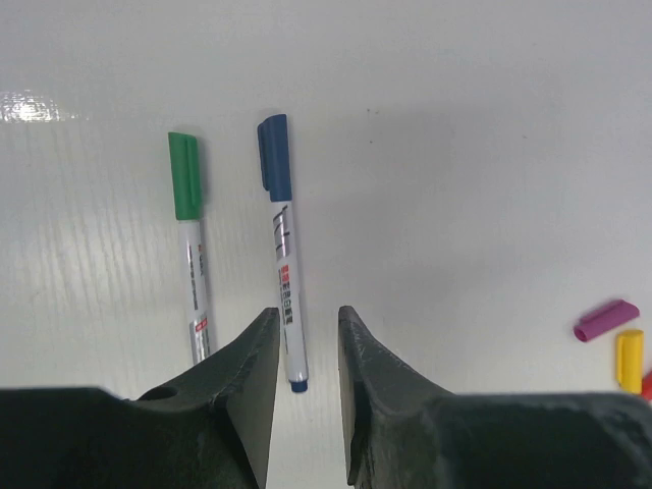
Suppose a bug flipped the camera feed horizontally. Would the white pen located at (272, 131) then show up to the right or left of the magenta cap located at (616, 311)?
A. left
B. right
B

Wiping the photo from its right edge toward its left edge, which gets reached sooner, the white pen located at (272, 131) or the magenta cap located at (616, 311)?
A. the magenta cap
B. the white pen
A

